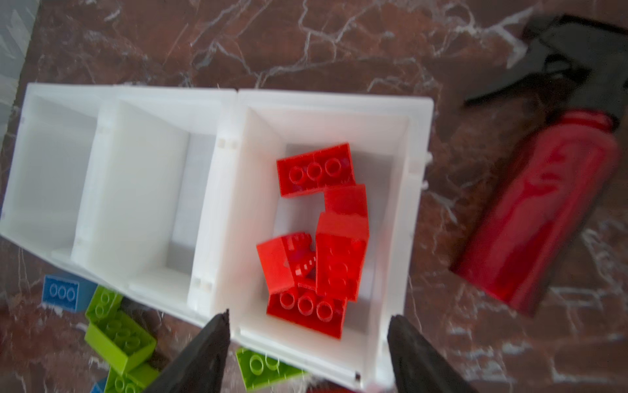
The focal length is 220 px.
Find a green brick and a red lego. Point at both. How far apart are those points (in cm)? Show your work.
Green brick: at (116, 337), depth ≈ 23.3 cm
Red lego: at (312, 171), depth ≈ 19.0 cm
Offset across the image ≈ 26.1 cm
Depth offset = 23.3 - 19.0 = 4.3 cm
Straight-line distance = sqrt(offset across the image^2 + depth offset^2) = sqrt(26.1^2 + 4.3^2) = 26.5 cm
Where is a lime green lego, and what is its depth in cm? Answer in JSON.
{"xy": [265, 371], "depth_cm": 19.3}
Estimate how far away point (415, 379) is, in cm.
7.2
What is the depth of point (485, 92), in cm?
16.7
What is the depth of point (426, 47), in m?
0.19
